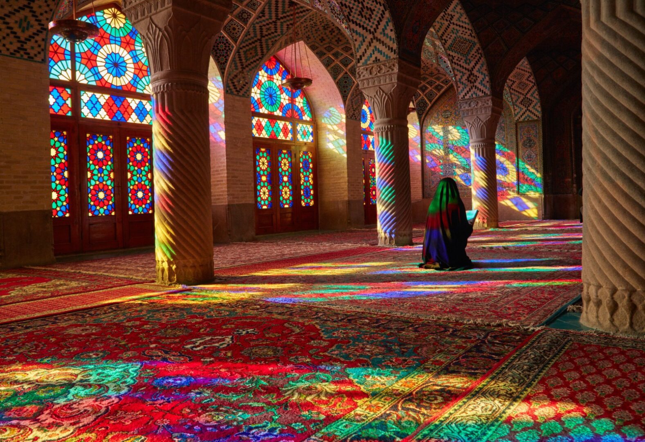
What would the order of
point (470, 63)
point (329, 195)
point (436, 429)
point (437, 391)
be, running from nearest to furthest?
point (436, 429)
point (437, 391)
point (470, 63)
point (329, 195)

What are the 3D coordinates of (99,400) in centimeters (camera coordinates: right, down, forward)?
(-98, 79, 221)

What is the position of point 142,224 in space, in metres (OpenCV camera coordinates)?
(-3.92, 0.07, 10.91)

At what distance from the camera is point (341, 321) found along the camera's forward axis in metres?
3.56

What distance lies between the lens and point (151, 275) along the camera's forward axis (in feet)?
21.1

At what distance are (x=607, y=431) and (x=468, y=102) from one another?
40.9ft

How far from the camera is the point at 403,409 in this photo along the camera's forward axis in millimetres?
2035

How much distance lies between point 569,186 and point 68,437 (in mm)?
17641

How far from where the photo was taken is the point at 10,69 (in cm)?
793

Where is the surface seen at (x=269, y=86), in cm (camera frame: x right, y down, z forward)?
(-146, -374, 1394)

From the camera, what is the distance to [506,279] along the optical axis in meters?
5.12

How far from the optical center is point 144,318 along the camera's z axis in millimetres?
3867

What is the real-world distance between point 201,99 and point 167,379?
12.8 ft

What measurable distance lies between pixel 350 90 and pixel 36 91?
29.5 ft

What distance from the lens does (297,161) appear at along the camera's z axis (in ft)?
48.6

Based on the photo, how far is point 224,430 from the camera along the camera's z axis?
188 cm

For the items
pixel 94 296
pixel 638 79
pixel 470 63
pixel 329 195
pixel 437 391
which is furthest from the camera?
pixel 329 195

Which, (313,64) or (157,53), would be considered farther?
(313,64)

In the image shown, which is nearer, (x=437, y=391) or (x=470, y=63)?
(x=437, y=391)

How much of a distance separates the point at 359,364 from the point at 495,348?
2.59 feet

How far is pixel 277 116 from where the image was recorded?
1417 cm

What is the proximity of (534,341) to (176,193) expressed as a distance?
12.7 feet
